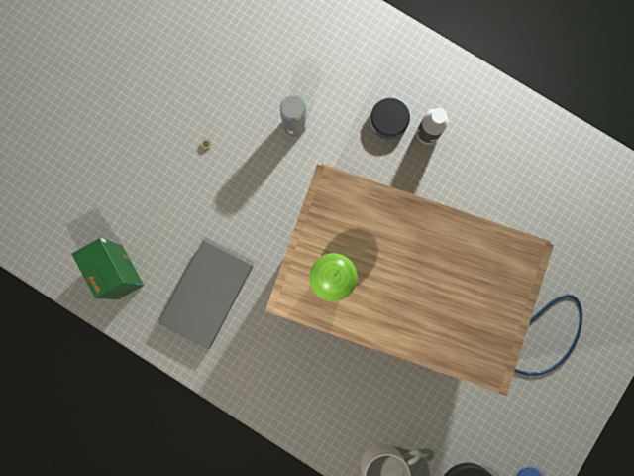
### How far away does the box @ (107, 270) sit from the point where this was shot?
4.3 feet.

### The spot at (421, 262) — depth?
3.4 feet.

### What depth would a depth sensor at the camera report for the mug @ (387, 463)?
4.7 feet.

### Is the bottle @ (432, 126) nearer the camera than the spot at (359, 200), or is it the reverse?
The spot at (359, 200).

